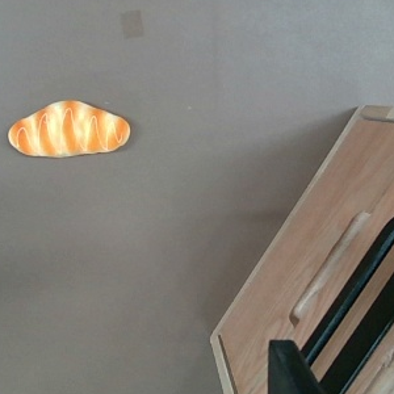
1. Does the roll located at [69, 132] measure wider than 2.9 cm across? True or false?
True
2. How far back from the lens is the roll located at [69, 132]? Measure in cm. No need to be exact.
Roughly 57 cm
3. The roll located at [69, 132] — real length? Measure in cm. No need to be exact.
Roughly 13 cm
